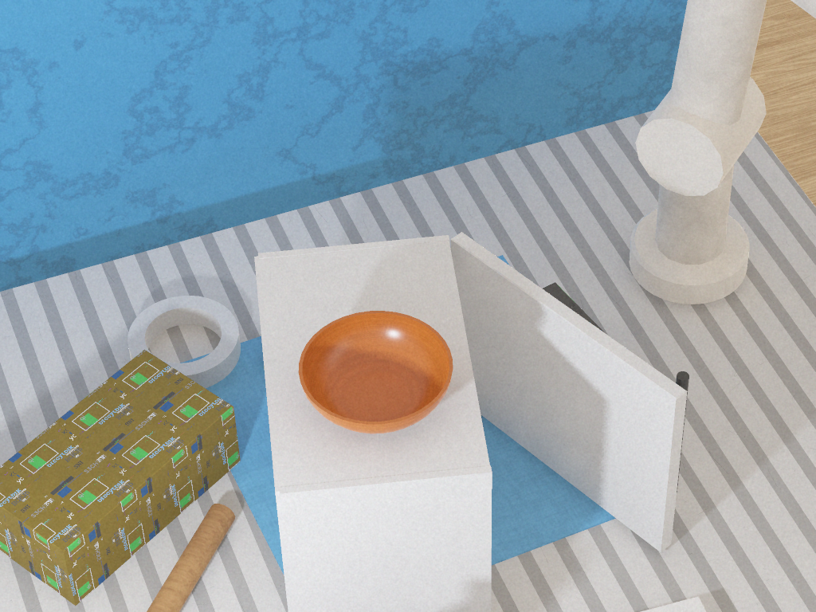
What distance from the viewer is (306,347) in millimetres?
1766

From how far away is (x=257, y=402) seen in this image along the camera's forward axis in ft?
6.76

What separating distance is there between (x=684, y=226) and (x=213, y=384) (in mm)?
490

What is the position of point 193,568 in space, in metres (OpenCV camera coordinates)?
(-0.192, 0.235, 1.896)

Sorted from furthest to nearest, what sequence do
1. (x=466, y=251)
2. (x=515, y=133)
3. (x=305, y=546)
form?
(x=515, y=133) → (x=466, y=251) → (x=305, y=546)

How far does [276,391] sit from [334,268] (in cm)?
15.4

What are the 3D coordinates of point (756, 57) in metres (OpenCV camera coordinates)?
(0.589, -0.420, 3.585)

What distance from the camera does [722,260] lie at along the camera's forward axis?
2136mm

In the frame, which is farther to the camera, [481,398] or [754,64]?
[754,64]

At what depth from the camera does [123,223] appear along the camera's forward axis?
230.2 cm

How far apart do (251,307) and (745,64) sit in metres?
0.56

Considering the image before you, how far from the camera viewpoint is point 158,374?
198.2cm

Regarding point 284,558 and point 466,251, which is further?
point 466,251

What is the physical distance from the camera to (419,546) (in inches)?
69.95

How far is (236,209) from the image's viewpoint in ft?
7.71

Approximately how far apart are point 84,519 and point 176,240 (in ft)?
1.81

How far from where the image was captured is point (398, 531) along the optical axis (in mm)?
1759
